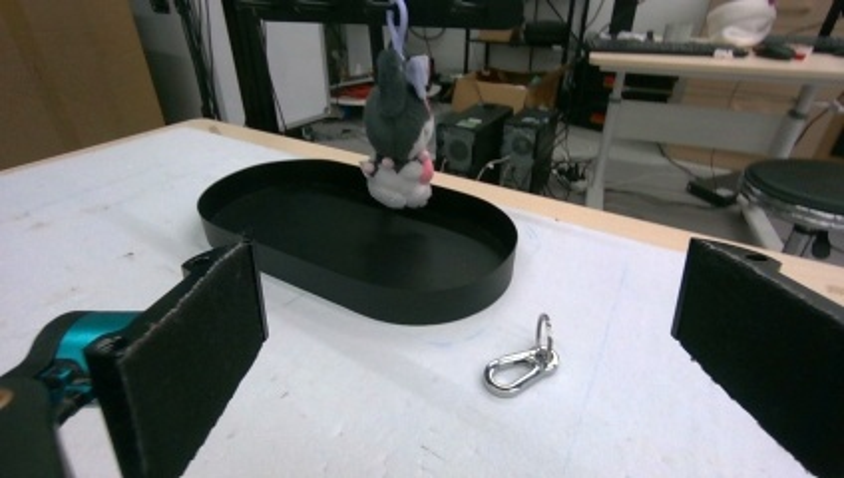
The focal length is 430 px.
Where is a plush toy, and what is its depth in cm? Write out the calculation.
Pixel: (397, 170)
Edge pixels: (367, 104), (428, 104)
Size in pixels = 428 - 367 = 61 px
Physical size ≈ 4.7 cm
Distance from the camera = focal length · physical size / size in pixels = 430 · 4.7 / 61 = 33.1 cm
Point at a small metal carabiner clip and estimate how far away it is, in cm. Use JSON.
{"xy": [540, 359], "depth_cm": 25.9}
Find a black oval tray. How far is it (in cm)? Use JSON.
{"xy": [411, 265], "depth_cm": 35.1}
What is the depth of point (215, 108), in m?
1.72
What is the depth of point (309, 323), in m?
0.29
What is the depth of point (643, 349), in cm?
27.3
